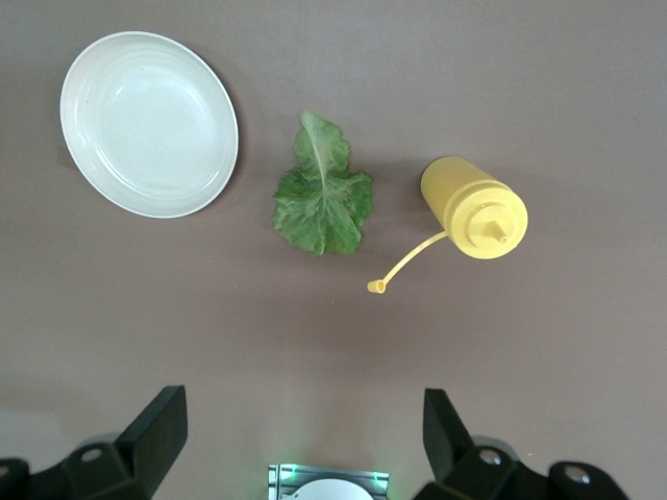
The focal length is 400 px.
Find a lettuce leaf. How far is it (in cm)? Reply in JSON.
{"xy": [322, 197], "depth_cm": 47.1}
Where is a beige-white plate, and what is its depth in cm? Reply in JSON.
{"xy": [149, 123], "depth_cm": 45.9}
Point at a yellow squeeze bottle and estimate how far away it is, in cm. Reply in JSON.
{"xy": [475, 206], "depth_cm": 31.8}
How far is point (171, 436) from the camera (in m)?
0.135
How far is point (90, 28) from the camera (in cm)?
43.1
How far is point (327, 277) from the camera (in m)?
0.528
